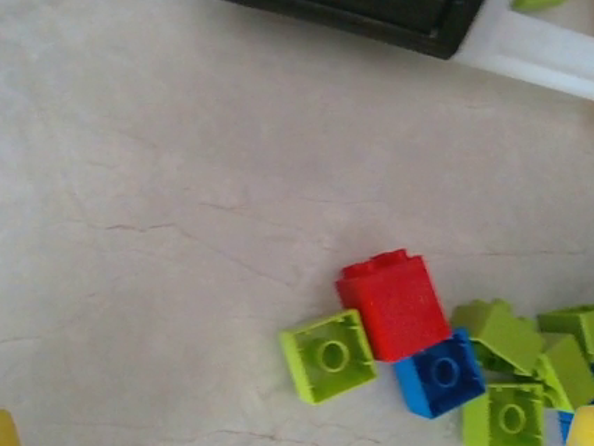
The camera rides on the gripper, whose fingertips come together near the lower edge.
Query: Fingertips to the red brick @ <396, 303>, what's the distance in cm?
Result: about 14.6 cm
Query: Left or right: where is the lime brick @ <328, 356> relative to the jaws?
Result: right
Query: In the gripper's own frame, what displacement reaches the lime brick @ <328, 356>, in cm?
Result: right by 1.7 cm, down by 8.0 cm and forward by 12.0 cm
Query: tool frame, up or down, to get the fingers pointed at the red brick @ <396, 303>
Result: down
